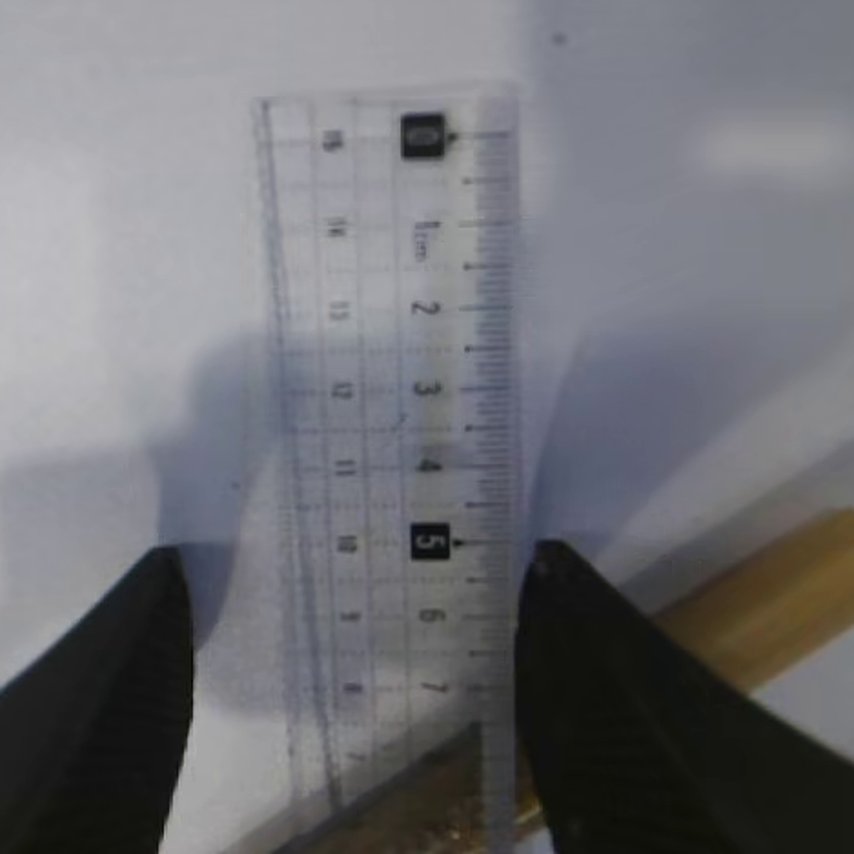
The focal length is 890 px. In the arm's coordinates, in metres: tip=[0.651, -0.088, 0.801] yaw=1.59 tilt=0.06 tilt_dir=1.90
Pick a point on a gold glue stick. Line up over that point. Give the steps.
Gold glue stick: pixel (794, 590)
Going straight down, the gripper lands at: (352, 569)
Error right in the image ≈ 0.056 m
Error up in the image ≈ 0.000 m
Image right, in the arm's axes = (cos(yaw), sin(yaw)) = (cos(1.59), sin(1.59)) = (-0.019, 1.000)
Image up, in the arm's axes = (-sin(yaw), cos(yaw)) = (-1.000, -0.019)
Move = error right · image right + error up · image up = 0.056 · (-0.019, 1.000) + 0.000 · (-1.000, -0.019) = (-0.001, 0.056) m
Goal = tip + move = (0.651, -0.088) + (-0.001, 0.056) = (0.650, -0.032) m
Length of the move = √((-0.001)² + 0.056²) = 0.056 m
Lined up before the move (within 0.02 m)? 0.056 ≥ 0.02, so no
